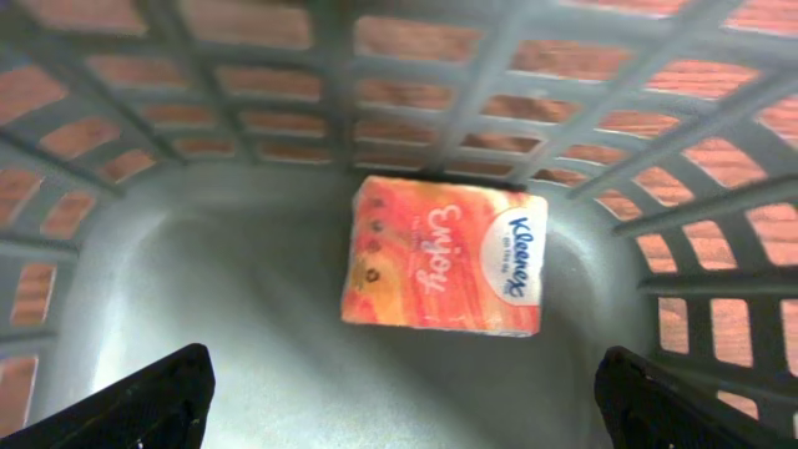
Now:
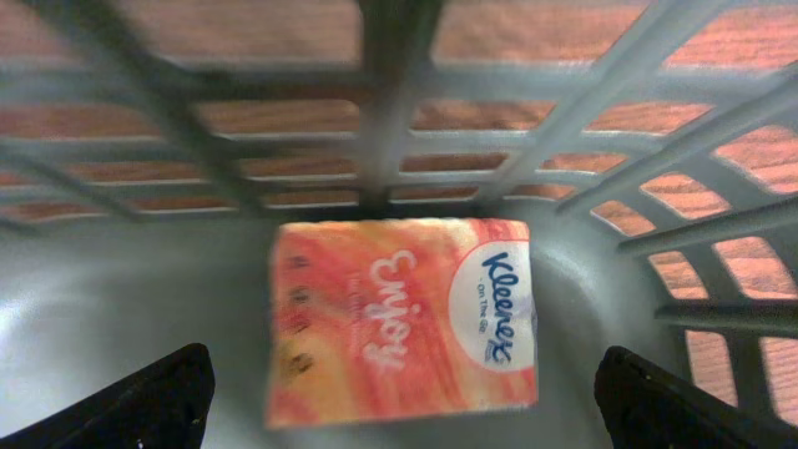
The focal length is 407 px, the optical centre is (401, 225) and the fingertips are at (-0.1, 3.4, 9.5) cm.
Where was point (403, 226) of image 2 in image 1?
[454, 188]
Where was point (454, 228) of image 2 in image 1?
[491, 195]
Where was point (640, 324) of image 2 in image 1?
[625, 292]
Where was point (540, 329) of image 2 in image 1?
[546, 286]
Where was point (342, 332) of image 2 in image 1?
[403, 257]
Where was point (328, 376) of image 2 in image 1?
[389, 288]
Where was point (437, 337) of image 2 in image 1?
[470, 272]
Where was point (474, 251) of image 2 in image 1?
[504, 213]
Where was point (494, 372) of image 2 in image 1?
[509, 304]
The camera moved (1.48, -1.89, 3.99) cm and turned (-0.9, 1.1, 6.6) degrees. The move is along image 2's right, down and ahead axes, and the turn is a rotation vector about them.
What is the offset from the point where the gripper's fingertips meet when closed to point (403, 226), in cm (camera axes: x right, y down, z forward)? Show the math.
Same point in image 1: (454, 188)
Lens distortion: small
Without the rotation = (454, 188) rotated by (0.9, -1.1, -6.6) degrees = (441, 176)
Disparity in y = 176 − 226 = -50 px
Pixels from centre = 176 − 225 = -49 px
Depth = (focal length × move down − pixels from centre × move ahead) ÷ disparity = (407 × (-1.89) − (-49) × 3.99) ÷ (-50) = (-769.23 − (-195.51)) ÷ (-50) = -573.72 ÷ (-50) = 11.5 cm
Right of the camera = (x − centre x) × depth ÷ focal length = (403 − 401) × 11.5 ÷ 407 = 0.1 cm
Down from the camera = (y − centre y) × depth ÷ focal length = (226 − 225) × 11.5 ÷ 407 = 0.0 cm
From the fingertips = (right, down, depth) − fingertips = (0.1, 0.0, 11.5) − (-0.1, 3.4, 9.5) = (0.2, -3.4, 2.0) cm
Between the fingers? no
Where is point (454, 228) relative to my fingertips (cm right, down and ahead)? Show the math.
Same point in image 1: (491, 195)
Lens distortion: small
Without the rotation = (491, 195) rotated by (0.9, -1.1, -6.6) degrees = (479, 179)
Disparity in y = 179 − 228 = -49 px
Pixels from centre = 179 − 225 = -46 px
Depth = (focal length × move down − pixels from centre × move ahead) ÷ disparity = (407 × (-1.89) − (-46) × 3.99) ÷ (-49) = (-769.23 − (-183.54)) ÷ (-49) = -585.69 ÷ (-49) = 12.0 cm
Right of the camera = (x − centre x) × depth ÷ focal length = (454 − 401) × 12.0 ÷ 407 = 1.6 cm
Down from the camera = (y − centre y) × depth ÷ focal length = (228 − 225) × 12.0 ÷ 407 = 0.1 cm
From the fingertips = (right, down, depth) − fingertips = (1.6, 0.1, 12.0) − (-0.1, 3.4, 9.5) = (1.7, -3.3, 2.5) cm
Between the fingers? no
